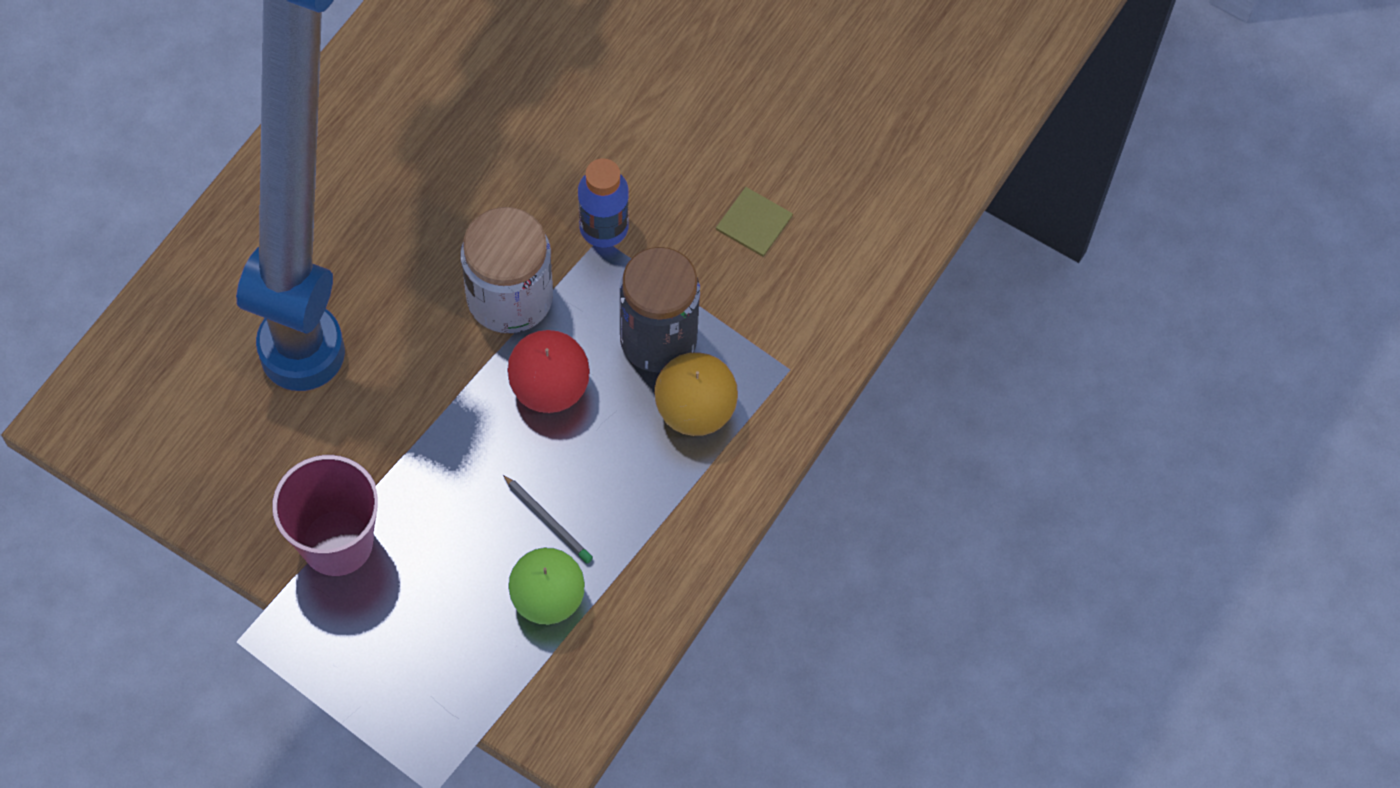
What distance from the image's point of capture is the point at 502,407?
2.17m

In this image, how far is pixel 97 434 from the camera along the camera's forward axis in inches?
84.78

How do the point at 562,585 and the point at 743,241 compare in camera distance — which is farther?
the point at 743,241

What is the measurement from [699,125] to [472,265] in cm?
30.0

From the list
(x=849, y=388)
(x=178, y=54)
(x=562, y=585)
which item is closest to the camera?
(x=562, y=585)

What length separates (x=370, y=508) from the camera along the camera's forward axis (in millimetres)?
2076

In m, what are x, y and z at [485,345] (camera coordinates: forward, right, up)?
(2.198, -0.190, 0.043)

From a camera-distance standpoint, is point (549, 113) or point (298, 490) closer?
point (298, 490)

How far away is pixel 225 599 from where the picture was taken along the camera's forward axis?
9.648 feet

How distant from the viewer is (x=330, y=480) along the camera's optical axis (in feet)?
6.83

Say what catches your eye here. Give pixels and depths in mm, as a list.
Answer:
- jar (658, 308): 2085 mm

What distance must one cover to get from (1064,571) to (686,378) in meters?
1.00

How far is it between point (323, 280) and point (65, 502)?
1051 millimetres

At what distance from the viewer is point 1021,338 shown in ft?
10.21

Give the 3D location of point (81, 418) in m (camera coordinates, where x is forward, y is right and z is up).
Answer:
(2.159, -0.537, -0.021)

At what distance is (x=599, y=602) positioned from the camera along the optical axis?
210.1 centimetres

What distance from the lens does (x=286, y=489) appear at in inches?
80.82

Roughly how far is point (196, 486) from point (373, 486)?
7.39 inches
